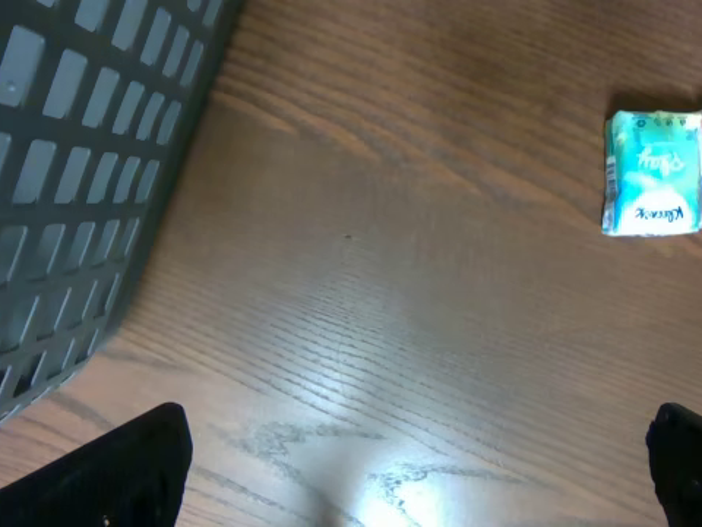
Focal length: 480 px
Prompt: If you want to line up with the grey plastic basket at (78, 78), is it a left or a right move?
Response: left

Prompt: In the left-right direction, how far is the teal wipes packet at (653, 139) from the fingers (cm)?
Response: 14 cm to the right

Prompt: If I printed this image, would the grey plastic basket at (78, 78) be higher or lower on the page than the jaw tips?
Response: higher

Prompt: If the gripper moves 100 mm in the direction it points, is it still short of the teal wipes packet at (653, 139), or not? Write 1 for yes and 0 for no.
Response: 1

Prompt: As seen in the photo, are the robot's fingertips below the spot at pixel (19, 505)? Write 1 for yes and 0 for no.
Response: 0

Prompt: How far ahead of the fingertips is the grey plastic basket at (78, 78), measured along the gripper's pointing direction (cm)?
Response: about 13 cm

